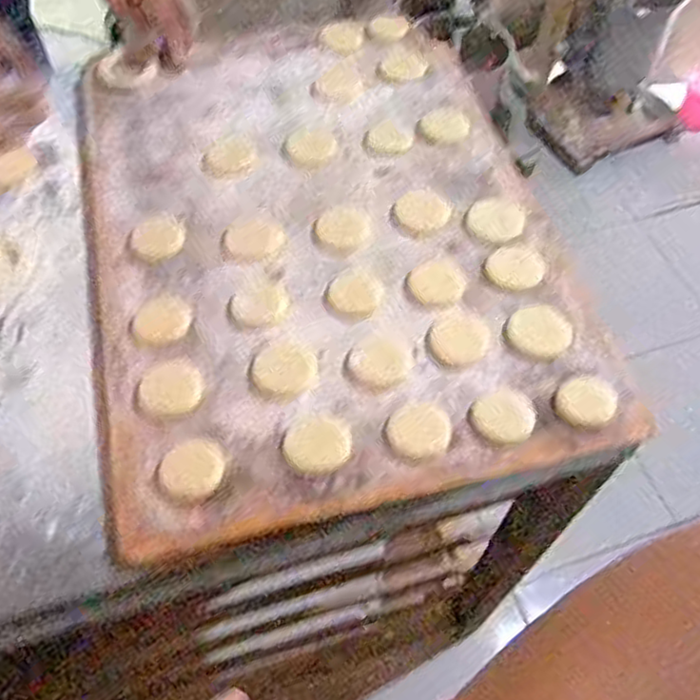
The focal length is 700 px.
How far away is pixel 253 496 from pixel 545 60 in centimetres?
199.0

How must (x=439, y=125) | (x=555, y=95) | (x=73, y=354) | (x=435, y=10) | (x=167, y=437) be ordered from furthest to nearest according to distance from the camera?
(x=555, y=95) → (x=435, y=10) → (x=439, y=125) → (x=73, y=354) → (x=167, y=437)

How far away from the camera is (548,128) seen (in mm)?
2042

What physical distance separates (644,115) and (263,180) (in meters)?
1.82

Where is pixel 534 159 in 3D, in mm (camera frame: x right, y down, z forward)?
(567, -587, 2143)

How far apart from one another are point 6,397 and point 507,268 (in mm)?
466

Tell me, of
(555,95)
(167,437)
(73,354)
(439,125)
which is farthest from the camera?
(555,95)

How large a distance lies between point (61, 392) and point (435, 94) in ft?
1.69

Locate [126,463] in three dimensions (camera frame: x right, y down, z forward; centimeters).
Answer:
(-17.8, 9.0, 55.2)

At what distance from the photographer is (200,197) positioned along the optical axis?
0.71 meters

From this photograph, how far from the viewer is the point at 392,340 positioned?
0.61 metres

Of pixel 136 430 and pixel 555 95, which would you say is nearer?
pixel 136 430

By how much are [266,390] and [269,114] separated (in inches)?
14.02

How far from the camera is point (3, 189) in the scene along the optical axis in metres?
0.75

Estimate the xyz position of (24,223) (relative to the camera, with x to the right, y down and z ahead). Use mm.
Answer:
(-337, -131, 720)

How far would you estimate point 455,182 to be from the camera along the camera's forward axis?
0.71 m

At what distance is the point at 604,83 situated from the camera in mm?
2078

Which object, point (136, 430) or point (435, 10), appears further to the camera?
point (435, 10)

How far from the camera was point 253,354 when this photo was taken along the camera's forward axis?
1.971 ft

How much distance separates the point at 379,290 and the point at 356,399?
11.6cm

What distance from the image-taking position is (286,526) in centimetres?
53.3

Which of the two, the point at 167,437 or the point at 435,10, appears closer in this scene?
the point at 167,437

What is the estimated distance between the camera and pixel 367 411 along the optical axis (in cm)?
57.2
